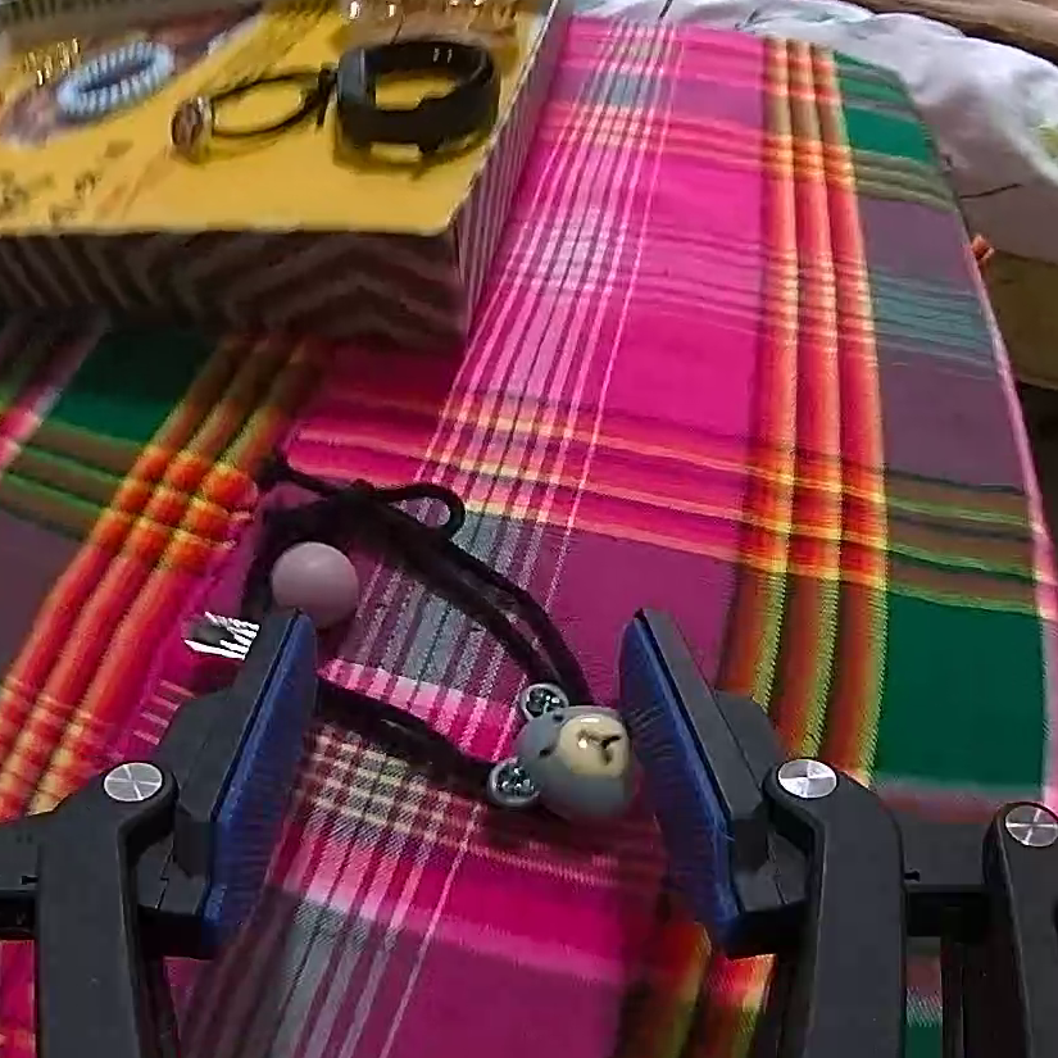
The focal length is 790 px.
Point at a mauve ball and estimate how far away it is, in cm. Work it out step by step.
Position in the image: (314, 580)
Edge pixels: (276, 560), (357, 603)
Size in the image = sqrt((357 - 276)^2 + (603 - 560)^2) = 92 px
Real size ≈ 1.6 cm
Distance = focal length * real size / size in the image = 790 * 1.6 / 92 = 13.7 cm
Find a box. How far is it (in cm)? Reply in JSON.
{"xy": [272, 250], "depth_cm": 16.6}
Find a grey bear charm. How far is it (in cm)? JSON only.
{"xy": [571, 754], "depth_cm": 10.9}
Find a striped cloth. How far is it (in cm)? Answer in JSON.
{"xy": [727, 400], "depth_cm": 16.8}
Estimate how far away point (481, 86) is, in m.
0.23
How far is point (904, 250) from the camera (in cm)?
19.8
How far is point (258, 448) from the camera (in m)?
0.17
